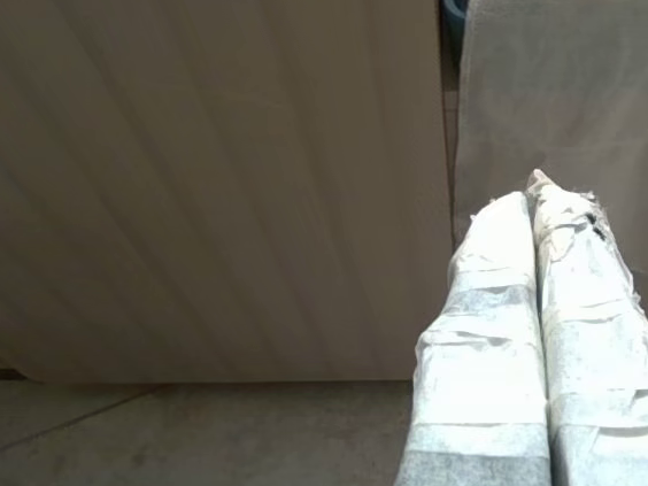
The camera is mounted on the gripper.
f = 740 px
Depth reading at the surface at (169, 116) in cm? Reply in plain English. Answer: Somewhere near 41.6 cm.
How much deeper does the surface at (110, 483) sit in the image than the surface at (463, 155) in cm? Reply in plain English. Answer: Roughly 33.8 cm.
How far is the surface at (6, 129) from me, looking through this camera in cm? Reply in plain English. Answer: That's 44.0 cm.
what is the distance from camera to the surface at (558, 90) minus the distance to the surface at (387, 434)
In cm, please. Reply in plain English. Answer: Roughly -36.1 cm.
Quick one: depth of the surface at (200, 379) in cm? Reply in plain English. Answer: Looks like 75.0 cm.
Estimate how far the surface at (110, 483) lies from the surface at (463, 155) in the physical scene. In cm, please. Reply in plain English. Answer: I'd say 52.4 cm.
